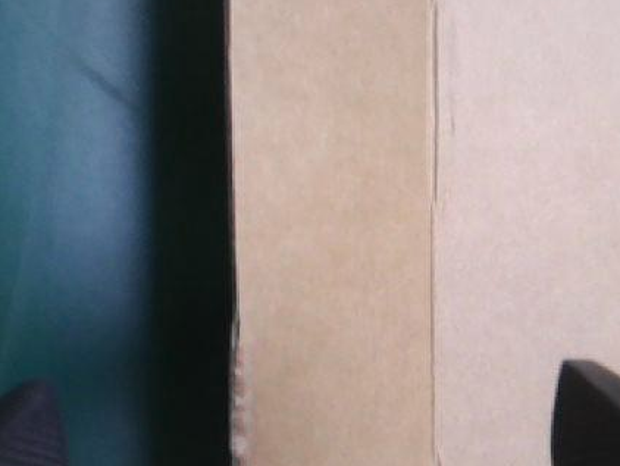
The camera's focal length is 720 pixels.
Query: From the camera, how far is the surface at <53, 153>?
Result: roughly 18.6cm
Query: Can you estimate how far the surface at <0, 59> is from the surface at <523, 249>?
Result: roughly 16.4cm
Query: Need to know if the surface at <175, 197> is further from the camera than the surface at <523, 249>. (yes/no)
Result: no
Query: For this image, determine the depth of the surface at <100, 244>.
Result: roughly 18.9cm
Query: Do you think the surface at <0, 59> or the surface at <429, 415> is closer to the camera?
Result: the surface at <0, 59>
